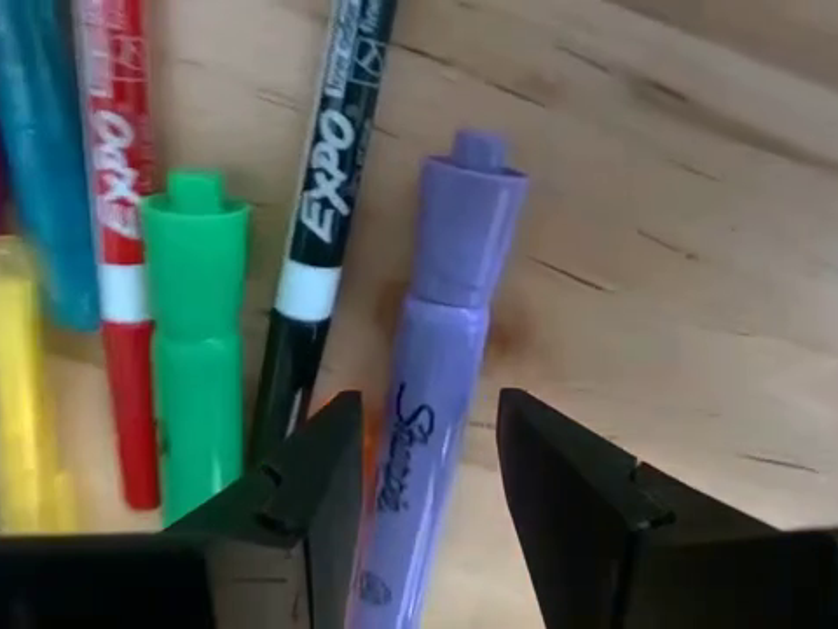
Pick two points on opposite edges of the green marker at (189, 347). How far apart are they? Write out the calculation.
True span ~ 1.6 cm
Edges: (154, 347), (241, 347)
Span in pixels = 241 - 154 = 87 px
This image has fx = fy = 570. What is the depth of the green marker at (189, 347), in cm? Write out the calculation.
Distance = focal length * true span / span in pixels = 570 * 1.6 / 87 = 10.5 cm
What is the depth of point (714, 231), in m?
0.107
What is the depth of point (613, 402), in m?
0.122
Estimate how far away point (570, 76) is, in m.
0.097
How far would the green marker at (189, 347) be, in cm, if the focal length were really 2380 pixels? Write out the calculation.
Distance = focal length * true span / span in pixels = 2380 * 1.6 / 87 = 43.8 cm
